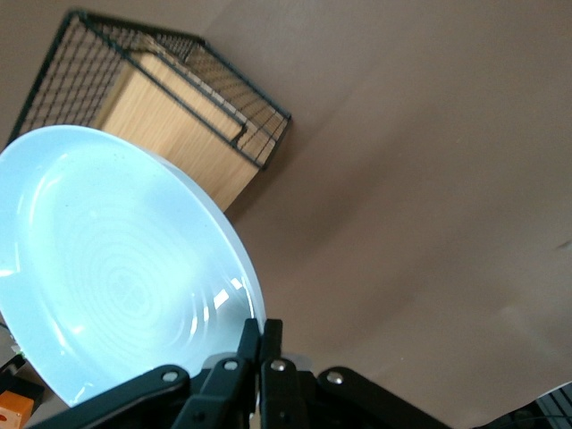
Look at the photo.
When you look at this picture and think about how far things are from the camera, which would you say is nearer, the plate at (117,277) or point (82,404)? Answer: That's point (82,404).
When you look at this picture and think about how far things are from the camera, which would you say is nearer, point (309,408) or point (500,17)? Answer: That's point (309,408).
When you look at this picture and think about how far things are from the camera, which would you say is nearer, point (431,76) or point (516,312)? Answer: That's point (431,76).
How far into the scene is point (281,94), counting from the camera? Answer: The camera is 46.4 centimeters from point (281,94).
